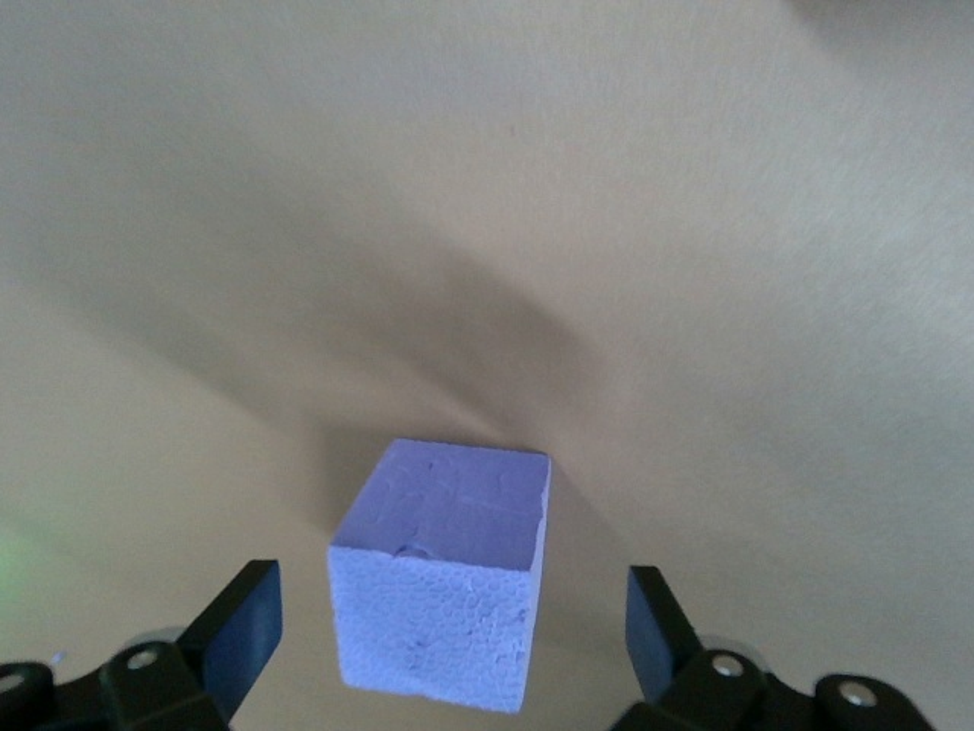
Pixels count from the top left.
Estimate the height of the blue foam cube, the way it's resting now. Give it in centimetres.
5.9 cm
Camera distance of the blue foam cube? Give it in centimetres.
16.5 cm
